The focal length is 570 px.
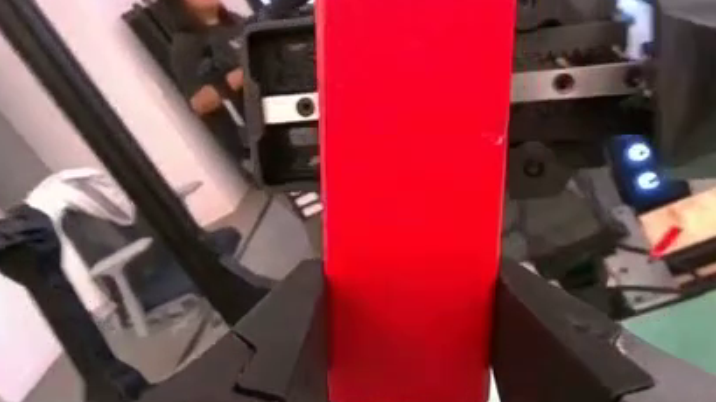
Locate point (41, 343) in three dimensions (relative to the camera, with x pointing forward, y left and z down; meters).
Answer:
(3.726, 2.059, 0.926)

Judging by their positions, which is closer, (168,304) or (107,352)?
(107,352)

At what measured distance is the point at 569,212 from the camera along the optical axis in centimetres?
54.7

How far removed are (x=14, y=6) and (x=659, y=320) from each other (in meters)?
0.703

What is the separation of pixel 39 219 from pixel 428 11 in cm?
74.0

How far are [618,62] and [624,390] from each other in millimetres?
136

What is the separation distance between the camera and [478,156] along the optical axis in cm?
9.0

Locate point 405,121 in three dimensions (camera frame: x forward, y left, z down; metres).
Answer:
(0.090, -0.007, -0.013)

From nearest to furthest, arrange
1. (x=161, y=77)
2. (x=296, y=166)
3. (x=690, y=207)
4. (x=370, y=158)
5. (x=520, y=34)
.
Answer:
(x=370, y=158) → (x=520, y=34) → (x=296, y=166) → (x=690, y=207) → (x=161, y=77)

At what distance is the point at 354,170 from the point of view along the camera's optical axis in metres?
0.093

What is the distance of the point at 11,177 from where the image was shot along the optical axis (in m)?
4.257

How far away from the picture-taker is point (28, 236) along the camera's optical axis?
2.234ft

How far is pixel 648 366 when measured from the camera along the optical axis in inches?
2.61

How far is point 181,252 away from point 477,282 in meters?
0.572

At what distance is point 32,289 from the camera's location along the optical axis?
68.7 centimetres

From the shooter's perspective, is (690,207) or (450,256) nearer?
(450,256)

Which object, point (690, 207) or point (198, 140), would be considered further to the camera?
point (198, 140)

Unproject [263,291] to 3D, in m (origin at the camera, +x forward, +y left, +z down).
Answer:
(0.644, 0.106, 0.101)

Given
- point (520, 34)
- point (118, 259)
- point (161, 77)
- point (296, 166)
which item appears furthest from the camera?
point (161, 77)

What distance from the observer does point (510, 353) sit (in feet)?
0.295

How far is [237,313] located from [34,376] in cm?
368.8

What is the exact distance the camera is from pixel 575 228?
0.546 meters

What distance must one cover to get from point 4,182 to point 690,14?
4.888m
